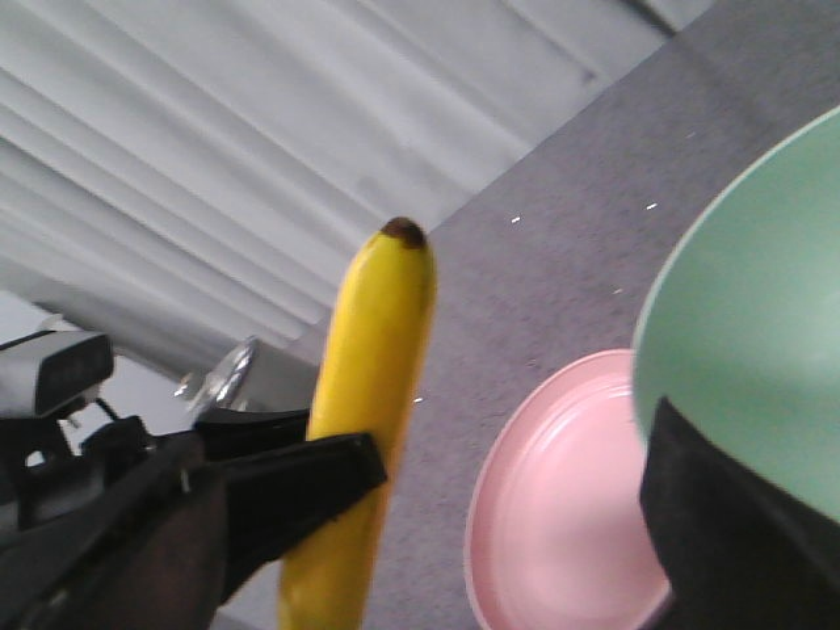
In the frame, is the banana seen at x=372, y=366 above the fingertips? Yes.
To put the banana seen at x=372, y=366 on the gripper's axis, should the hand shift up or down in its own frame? Down.
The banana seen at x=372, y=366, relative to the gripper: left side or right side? Left.
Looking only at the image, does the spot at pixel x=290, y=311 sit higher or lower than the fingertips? Higher.
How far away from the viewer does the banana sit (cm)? Approximately 23.7 cm.
